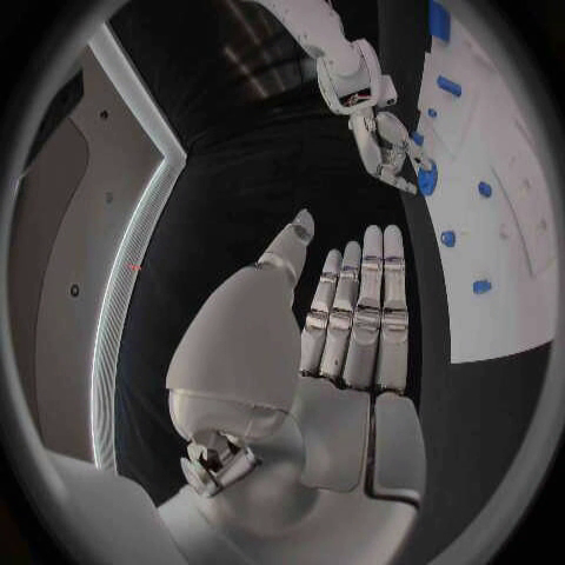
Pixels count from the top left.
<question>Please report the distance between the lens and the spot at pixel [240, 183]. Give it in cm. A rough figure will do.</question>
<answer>~89 cm.</answer>
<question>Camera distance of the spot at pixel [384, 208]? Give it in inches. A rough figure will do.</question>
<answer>~23 in.</answer>
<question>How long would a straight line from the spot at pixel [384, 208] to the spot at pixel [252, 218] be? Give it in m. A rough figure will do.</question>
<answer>~0.61 m.</answer>
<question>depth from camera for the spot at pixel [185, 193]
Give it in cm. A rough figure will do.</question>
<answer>~106 cm.</answer>
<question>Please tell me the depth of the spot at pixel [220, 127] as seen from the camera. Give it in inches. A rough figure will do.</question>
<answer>~47 in.</answer>
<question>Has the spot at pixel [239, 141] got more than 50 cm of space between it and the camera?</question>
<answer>Yes.</answer>
